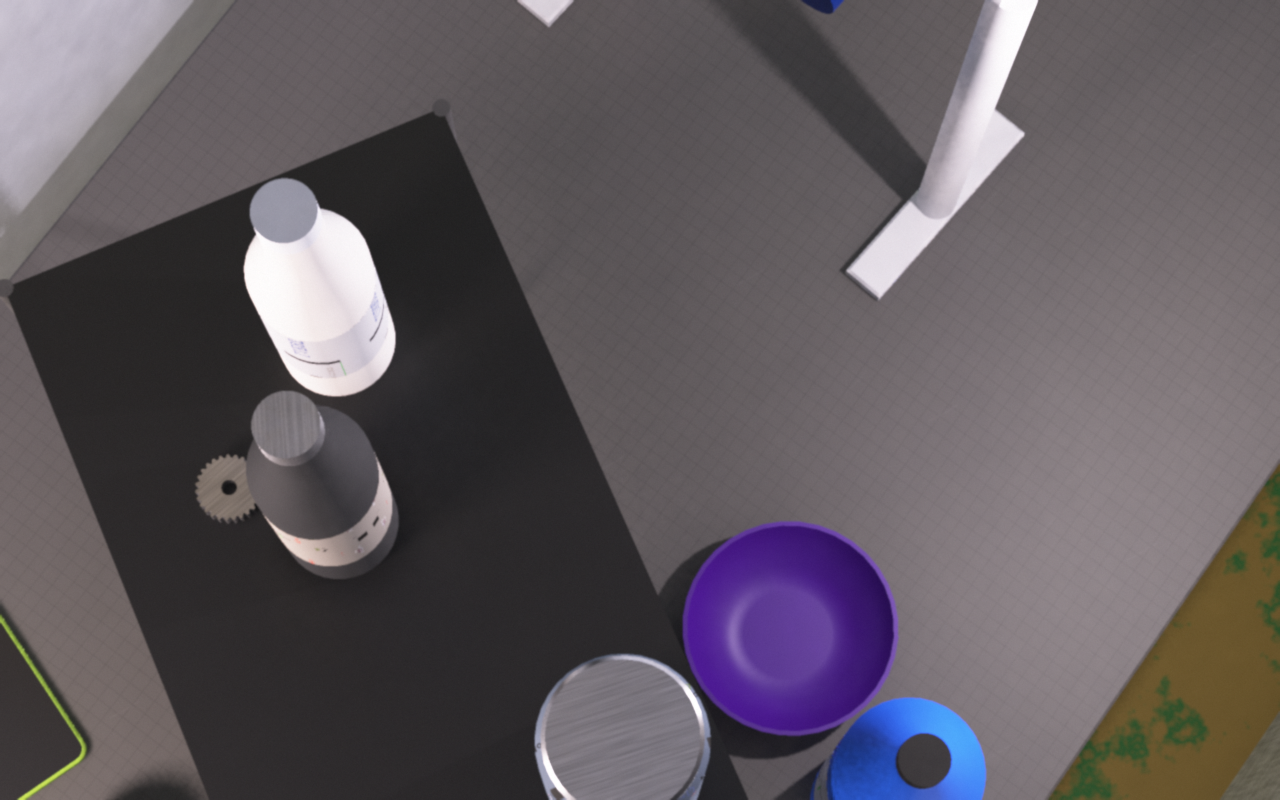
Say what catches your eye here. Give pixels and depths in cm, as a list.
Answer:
- jar (622,733): 123.2 cm
- bowl (790,628): 185.3 cm

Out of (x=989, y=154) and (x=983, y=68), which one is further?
(x=989, y=154)

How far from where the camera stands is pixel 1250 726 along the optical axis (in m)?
2.66

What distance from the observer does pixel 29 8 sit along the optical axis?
174.7 cm

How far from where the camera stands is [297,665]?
139.0 cm

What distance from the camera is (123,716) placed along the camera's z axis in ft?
6.04

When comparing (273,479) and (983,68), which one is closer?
(273,479)

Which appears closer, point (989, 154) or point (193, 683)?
point (193, 683)

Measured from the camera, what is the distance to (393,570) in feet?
4.60

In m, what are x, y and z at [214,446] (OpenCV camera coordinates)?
(-0.221, 0.024, 1.416)

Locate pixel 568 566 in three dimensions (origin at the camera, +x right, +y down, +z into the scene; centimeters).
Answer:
(-3.7, 8.6, 140.3)

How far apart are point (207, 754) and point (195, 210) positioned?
287 mm

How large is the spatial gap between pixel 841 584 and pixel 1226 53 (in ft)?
1.57

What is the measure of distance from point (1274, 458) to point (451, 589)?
2.377 feet

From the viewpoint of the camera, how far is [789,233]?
192.0 centimetres

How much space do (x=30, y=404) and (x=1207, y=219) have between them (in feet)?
2.73

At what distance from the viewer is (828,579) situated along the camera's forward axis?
6.088 feet

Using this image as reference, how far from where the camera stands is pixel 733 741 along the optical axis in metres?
1.84
